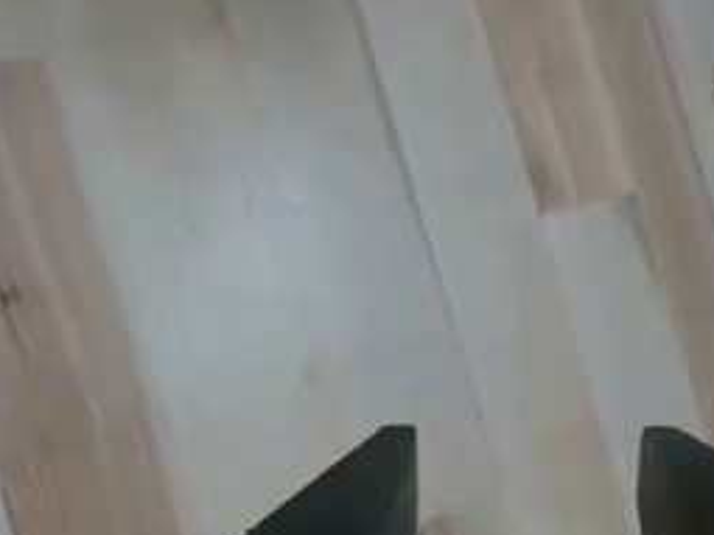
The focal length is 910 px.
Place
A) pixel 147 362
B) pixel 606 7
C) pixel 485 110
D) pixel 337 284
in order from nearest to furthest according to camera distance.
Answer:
pixel 147 362 < pixel 337 284 < pixel 485 110 < pixel 606 7

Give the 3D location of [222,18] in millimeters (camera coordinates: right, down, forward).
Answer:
(-38, -72, 271)

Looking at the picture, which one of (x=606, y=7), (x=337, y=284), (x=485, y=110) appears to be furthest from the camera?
(x=606, y=7)

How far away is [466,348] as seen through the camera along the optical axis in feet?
0.924

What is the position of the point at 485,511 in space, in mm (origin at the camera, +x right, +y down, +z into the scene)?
(40, 74, 274)

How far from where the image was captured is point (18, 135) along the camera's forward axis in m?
0.243

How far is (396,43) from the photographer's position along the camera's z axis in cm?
29.3

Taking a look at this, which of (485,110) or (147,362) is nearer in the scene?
(147,362)

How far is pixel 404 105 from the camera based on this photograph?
11.38 inches

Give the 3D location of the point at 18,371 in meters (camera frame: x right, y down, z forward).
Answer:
(-0.082, 0.026, 0.232)

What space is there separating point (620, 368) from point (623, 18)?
0.428 ft

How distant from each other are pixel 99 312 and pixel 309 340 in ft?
0.188

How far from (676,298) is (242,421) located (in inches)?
6.46

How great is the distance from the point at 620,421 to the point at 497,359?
5.2 centimetres

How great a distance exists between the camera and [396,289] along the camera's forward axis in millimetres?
276

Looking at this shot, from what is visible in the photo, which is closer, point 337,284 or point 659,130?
point 337,284

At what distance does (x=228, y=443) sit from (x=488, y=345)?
0.087m

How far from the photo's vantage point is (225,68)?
10.55 inches

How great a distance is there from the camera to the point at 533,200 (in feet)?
0.992

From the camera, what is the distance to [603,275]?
308 millimetres

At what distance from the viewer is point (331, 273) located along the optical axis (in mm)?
269

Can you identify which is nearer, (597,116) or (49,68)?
(49,68)

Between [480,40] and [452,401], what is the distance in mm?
121
